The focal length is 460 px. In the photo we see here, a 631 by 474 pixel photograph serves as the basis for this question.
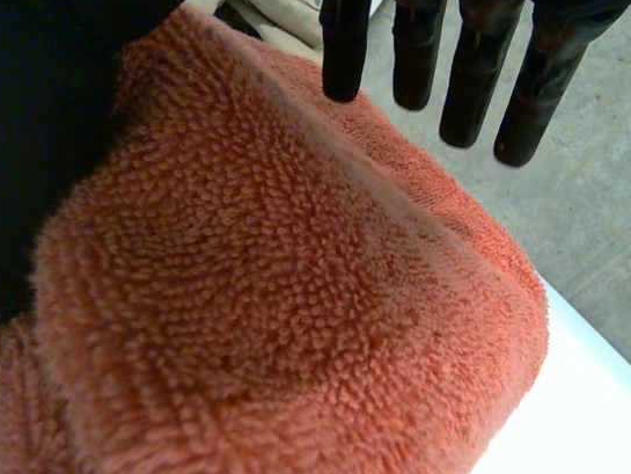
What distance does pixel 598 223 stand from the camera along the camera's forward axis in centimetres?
56.1

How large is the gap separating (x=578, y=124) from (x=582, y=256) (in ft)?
0.574

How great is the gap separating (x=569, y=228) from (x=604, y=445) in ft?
1.318

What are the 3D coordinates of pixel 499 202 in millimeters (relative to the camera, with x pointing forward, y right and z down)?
(645, 264, -50)

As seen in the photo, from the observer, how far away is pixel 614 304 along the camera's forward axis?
1.768 ft

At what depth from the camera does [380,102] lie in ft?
2.631

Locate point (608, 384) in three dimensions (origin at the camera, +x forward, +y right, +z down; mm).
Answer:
(358, 239, 120)

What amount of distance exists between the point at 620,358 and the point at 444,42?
20.74 inches

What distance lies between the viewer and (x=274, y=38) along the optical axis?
0.376 meters

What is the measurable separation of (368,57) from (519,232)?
0.423m

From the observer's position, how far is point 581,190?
1.896ft

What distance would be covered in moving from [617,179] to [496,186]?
0.498ft

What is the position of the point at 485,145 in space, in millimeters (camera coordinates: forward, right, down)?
(670, 252, -135)

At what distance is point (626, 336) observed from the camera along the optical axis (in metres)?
0.526

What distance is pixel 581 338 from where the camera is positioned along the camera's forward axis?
43.4cm

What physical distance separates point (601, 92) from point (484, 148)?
0.161 metres

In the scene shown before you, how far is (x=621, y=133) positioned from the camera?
1.827 ft

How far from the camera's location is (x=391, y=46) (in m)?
0.800
